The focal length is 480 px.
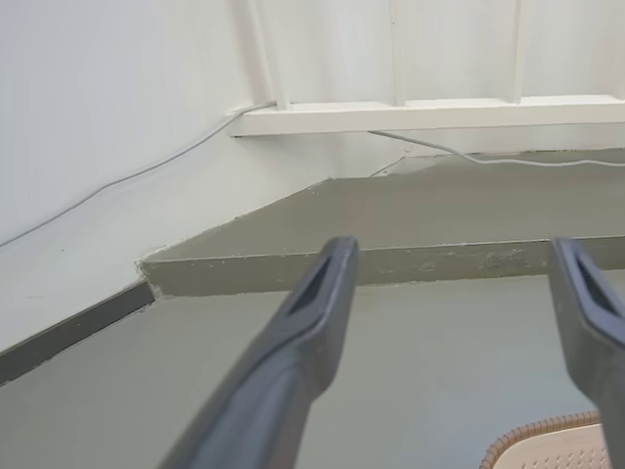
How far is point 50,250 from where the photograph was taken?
0.73 meters

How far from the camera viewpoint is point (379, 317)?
742 mm

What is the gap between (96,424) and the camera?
683 millimetres

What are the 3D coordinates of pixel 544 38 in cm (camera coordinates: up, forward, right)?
(39.4, 86.7, 45.3)

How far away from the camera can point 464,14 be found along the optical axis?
884 millimetres

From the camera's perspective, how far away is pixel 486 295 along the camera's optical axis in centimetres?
73.6

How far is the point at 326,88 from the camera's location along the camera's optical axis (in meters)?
0.89

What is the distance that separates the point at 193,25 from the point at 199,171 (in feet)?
0.71

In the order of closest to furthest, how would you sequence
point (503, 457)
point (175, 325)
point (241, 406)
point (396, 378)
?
point (241, 406), point (503, 457), point (396, 378), point (175, 325)

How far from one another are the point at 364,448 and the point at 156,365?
0.33 metres

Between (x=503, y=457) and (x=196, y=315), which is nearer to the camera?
(x=503, y=457)

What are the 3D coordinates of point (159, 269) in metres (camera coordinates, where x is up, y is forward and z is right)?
(-0.055, 0.833, -0.232)

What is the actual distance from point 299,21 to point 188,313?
0.51m

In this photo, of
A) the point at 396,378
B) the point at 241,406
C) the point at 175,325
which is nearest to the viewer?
the point at 241,406

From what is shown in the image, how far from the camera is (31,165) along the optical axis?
0.68 metres

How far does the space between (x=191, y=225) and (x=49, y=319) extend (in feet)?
0.76

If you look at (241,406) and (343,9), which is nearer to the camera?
(241,406)

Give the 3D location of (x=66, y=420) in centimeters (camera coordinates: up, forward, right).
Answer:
(-23.7, 69.6, -30.6)

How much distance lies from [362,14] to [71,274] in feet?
2.07

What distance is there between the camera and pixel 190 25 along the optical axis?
0.71 metres

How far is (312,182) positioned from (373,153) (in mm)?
139

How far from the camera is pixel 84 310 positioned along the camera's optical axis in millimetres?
802

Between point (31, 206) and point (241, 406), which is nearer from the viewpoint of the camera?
point (241, 406)
